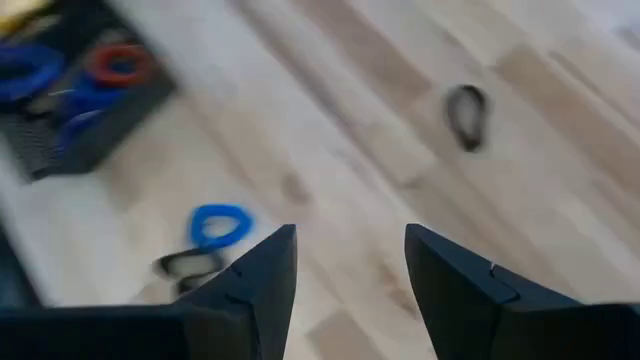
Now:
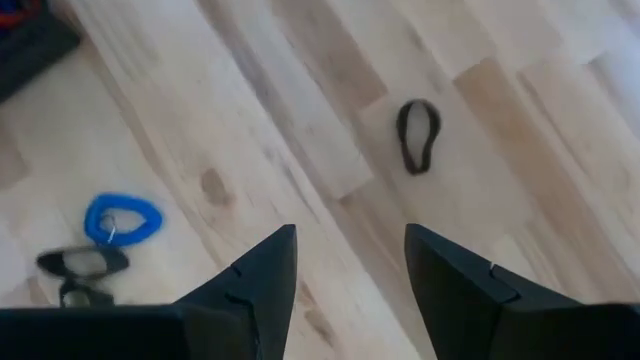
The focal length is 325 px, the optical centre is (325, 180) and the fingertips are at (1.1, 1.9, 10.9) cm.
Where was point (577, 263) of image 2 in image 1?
out of view
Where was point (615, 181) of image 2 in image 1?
out of view
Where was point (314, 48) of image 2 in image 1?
[362, 60]
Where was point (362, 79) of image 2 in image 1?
[409, 77]
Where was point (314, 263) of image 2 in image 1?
[392, 245]
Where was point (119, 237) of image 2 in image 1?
[217, 240]
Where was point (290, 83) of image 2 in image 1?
[348, 92]
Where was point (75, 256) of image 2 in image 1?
[183, 259]
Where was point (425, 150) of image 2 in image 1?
[477, 127]
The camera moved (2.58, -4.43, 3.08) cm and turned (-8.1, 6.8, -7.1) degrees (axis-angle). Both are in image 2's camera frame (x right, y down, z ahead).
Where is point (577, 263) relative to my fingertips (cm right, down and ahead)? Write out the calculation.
Match in image 1: out of view, so can't triangulate
Depth ~ 23.6 cm
Right of the camera ~ 18.5 cm
Down from the camera ~ 6.1 cm
From the fingertips = (right, down, depth) - fingertips = (18.5, 6.1, 23.6) - (1.1, 1.9, 10.9) = (17.4, 4.2, 12.7) cm
Would the fingertips close on that exact spot? no
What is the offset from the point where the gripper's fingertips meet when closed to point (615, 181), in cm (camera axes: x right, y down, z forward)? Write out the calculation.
Match in image 1: out of view, so can't triangulate
Depth ~ 23.8 cm
Right of the camera ~ 21.5 cm
Down from the camera ~ 0.1 cm
From the fingertips = (right, down, depth) - fingertips = (21.5, 0.1, 23.8) - (1.1, 1.9, 10.9) = (20.4, -1.8, 12.9) cm
Would the fingertips close on that exact spot? no
